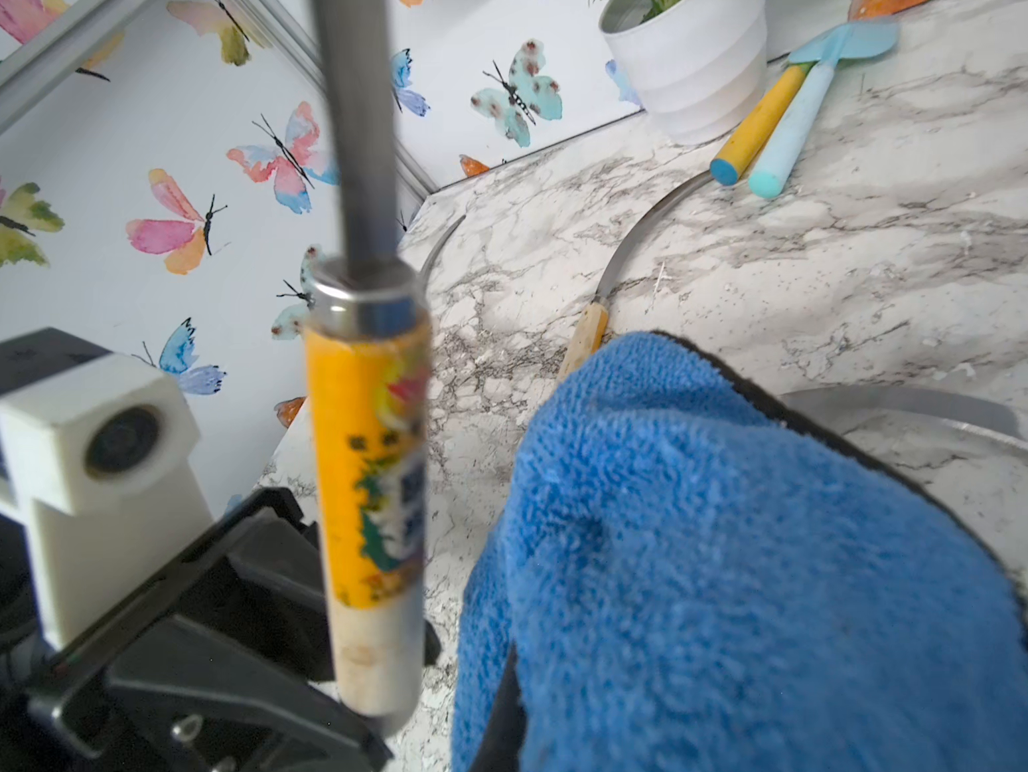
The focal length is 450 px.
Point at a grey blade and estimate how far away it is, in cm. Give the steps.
Position in the image: (701, 179)
Opposite edges: (596, 289), (696, 175)
Size in the image = sqrt((696 - 596)^2 + (289 - 175)^2) = 152 px
Real size: about 12.6 cm
Depth = focal length * real size / size in the image = 450 * 12.6 / 152 = 37.3 cm
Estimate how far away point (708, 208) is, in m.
0.365
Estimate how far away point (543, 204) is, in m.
0.523
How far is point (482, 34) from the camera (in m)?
0.542
